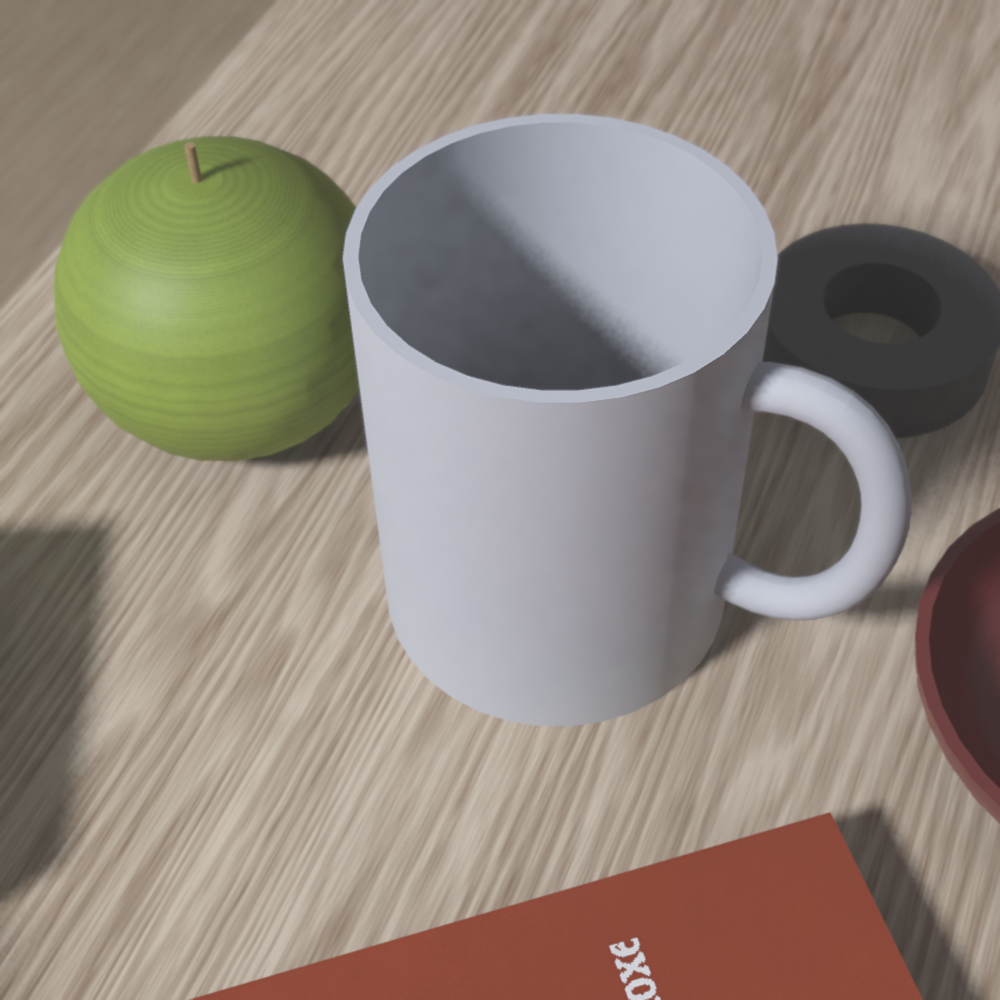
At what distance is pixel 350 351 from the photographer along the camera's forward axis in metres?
0.380

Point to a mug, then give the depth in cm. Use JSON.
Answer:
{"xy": [588, 490], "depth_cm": 29.4}

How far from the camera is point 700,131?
0.501 metres

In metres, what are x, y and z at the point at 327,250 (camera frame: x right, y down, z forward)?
(-0.041, -0.060, 0.370)

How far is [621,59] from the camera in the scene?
527mm

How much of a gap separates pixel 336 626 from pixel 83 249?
109 millimetres

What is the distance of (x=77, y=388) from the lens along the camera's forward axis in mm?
432

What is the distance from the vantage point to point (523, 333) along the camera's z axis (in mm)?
373

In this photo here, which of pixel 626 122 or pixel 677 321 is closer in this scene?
pixel 626 122

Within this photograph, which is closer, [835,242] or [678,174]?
[678,174]

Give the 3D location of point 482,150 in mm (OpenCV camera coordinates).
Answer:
(-4, -75, 329)

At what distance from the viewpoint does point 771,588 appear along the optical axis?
0.346 metres

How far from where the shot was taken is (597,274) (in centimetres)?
35.8

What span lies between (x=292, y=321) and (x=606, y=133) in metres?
0.088

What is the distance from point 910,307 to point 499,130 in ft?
0.532

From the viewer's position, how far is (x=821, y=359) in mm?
407

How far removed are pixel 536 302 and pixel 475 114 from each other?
165mm

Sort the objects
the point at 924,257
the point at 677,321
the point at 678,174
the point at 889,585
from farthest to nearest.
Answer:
the point at 924,257 → the point at 889,585 → the point at 677,321 → the point at 678,174
